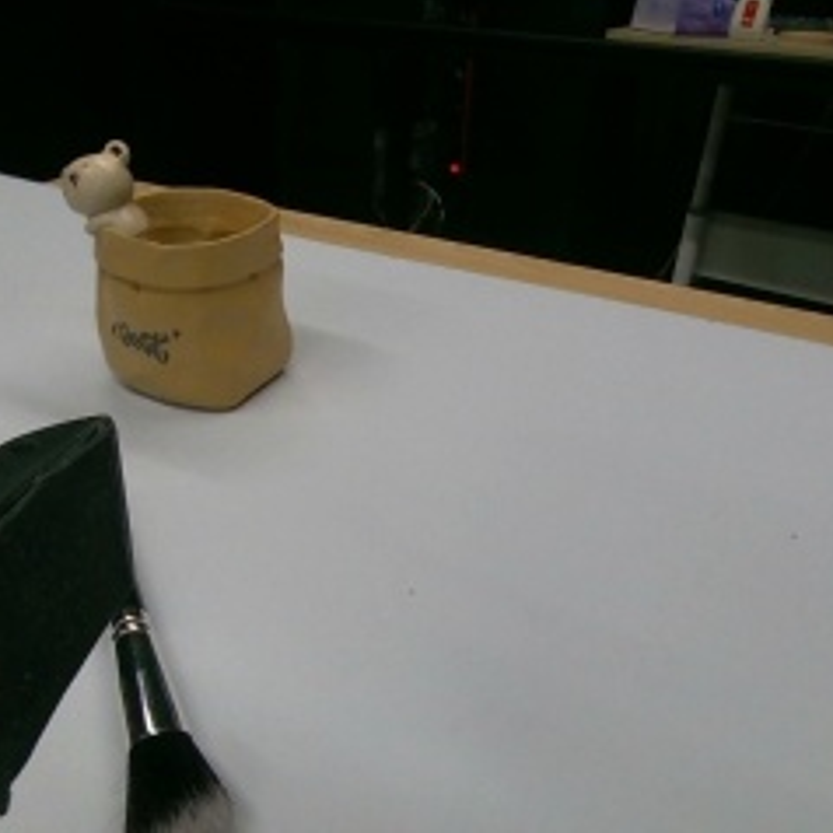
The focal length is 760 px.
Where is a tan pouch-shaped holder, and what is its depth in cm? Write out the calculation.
Position in the image: (190, 309)
Edges: (98, 303), (280, 295)
Size in the image = sqrt((280 - 98)^2 + (303 - 295)^2) = 182 px
True size ≈ 7.6 cm
Distance = focal length * true size / size in the image = 760 * 7.6 / 182 = 31.7 cm
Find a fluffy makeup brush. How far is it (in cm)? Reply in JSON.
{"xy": [176, 789], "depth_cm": 16.6}
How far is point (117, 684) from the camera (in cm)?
20.9
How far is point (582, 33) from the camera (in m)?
1.52
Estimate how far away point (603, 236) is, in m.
1.77
